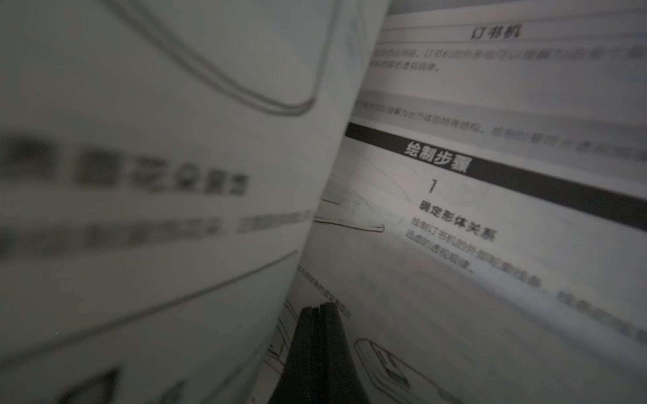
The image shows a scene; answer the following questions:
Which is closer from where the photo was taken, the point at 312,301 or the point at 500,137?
the point at 500,137

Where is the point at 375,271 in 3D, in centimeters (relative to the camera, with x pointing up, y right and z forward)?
(-2.6, 2.1, 9.2)

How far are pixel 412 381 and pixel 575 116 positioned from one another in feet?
0.299

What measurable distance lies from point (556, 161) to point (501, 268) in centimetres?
3.3

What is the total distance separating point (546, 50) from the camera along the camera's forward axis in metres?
0.073

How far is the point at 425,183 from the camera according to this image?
8.7cm

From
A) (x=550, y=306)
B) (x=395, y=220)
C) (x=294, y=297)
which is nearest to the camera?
(x=550, y=306)

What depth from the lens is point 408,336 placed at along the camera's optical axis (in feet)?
0.269

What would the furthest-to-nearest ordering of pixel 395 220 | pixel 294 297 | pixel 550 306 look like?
pixel 294 297 > pixel 395 220 > pixel 550 306

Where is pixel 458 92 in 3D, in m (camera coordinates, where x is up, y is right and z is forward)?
(0.039, 0.051, 0.086)

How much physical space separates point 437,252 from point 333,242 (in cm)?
4.3

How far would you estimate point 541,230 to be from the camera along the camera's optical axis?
0.217 feet

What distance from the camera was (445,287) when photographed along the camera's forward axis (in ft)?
0.255

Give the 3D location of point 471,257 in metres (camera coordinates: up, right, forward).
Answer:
(-0.017, 0.048, 0.075)

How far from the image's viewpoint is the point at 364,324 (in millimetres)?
91

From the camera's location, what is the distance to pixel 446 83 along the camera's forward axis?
8.9 centimetres

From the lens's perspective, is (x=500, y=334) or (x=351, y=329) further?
(x=351, y=329)

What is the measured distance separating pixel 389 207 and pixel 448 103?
0.142 feet

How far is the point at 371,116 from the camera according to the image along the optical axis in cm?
10.6

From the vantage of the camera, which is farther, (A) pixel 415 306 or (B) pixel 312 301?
(B) pixel 312 301

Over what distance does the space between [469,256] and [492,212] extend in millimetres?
15

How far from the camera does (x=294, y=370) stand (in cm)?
6.3
